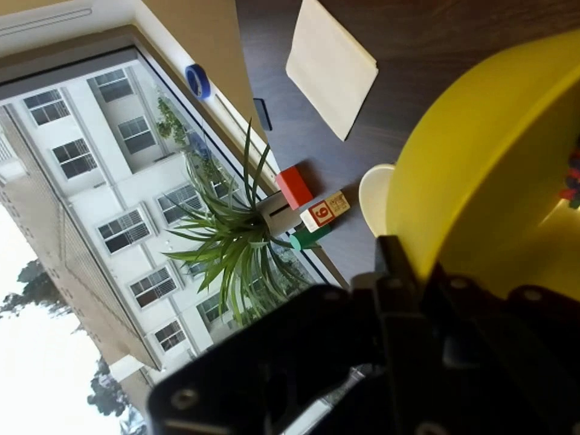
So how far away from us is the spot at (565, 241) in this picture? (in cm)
21.9 cm.
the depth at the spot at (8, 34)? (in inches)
50.0 in.
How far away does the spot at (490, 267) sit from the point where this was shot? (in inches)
9.0 in.
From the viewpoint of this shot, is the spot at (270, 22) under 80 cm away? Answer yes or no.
Yes.
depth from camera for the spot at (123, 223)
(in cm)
214.1 cm.
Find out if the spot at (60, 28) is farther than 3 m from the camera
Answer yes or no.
No.
